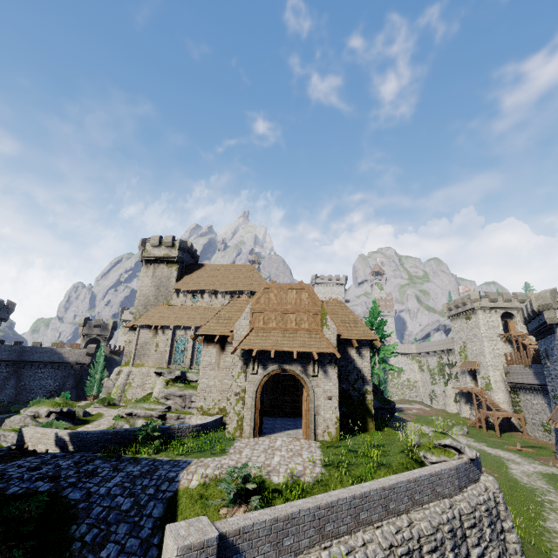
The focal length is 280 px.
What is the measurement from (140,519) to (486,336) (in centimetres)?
5880

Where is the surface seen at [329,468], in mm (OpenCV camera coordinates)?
(2062, 7800, 11477)

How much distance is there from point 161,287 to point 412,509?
4157 cm

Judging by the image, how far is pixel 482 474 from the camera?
45.3 ft

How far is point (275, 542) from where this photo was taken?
24.4 feet

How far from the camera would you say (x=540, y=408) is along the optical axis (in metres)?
39.4

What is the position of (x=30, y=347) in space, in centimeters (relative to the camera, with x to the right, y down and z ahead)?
(-4500, 1237, 5044)

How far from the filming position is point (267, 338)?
1691 cm

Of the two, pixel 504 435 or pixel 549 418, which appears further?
pixel 504 435

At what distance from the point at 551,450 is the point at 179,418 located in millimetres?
44565

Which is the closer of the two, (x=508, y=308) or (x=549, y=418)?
(x=549, y=418)

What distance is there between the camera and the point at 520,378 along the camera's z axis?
4322cm

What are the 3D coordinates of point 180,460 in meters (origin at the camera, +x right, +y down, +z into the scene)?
(-4.05, 7.50, 11.51)

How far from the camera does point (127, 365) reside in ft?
133

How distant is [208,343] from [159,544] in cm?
1291

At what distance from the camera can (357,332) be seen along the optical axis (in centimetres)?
1995

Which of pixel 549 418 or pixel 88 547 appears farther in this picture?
pixel 549 418

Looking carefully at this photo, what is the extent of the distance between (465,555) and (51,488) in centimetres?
1487

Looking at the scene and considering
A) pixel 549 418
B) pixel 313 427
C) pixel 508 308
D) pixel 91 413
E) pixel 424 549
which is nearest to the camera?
pixel 424 549

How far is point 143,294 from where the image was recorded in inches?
1720

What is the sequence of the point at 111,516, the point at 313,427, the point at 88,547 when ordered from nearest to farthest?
the point at 88,547
the point at 111,516
the point at 313,427

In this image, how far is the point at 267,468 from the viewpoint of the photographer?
11.0 metres

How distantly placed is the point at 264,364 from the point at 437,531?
10.2 metres
